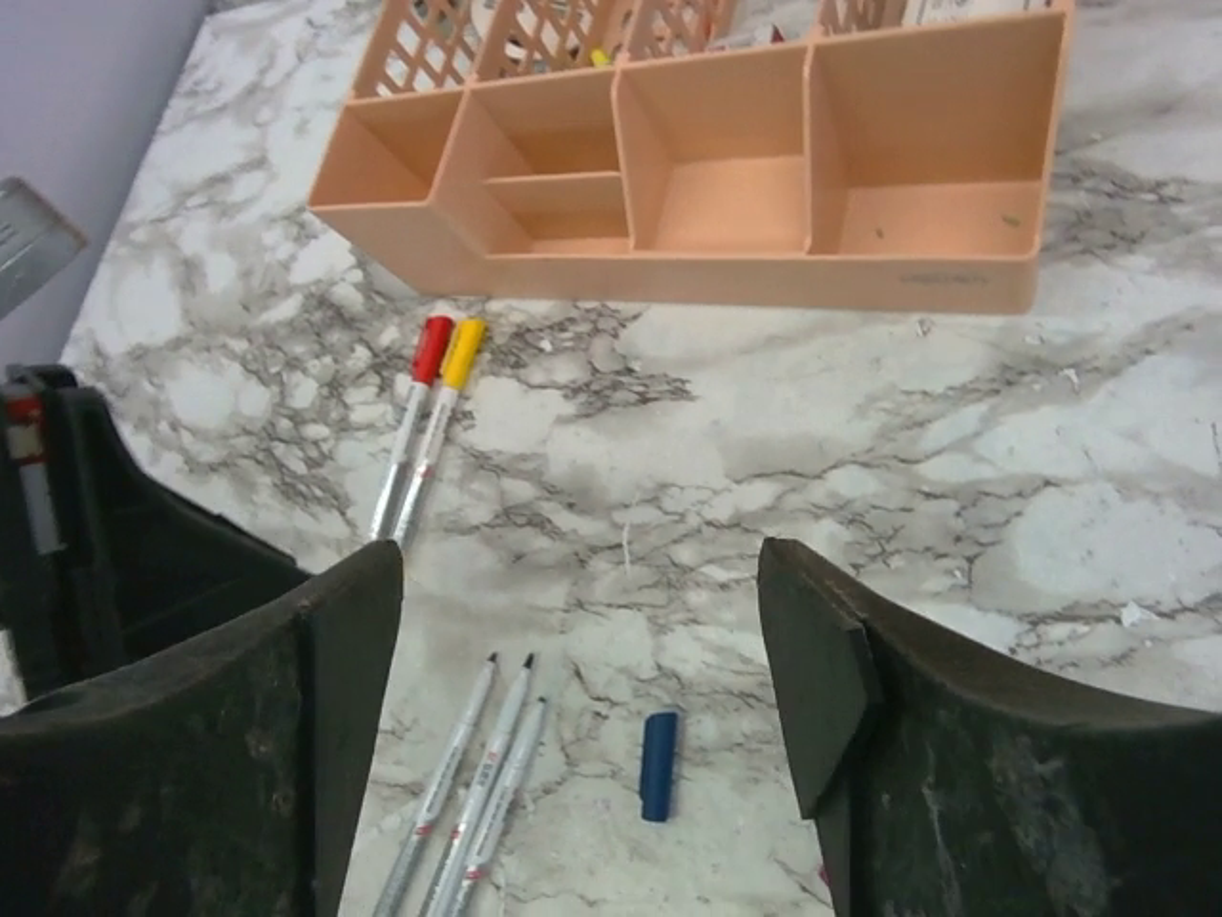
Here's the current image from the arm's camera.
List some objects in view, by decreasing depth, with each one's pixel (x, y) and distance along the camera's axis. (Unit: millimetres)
red capped marker: [432, 342], 415 mm
yellow capped marker: [466, 339], 406 mm
orange plastic organizer: [587, 149], 365 mm
white marker without cap: [430, 807], 335 mm
white marker without cap: [447, 874], 319 mm
white marker without cap: [489, 830], 319 mm
dark blue marker cap: [659, 746], 298 mm

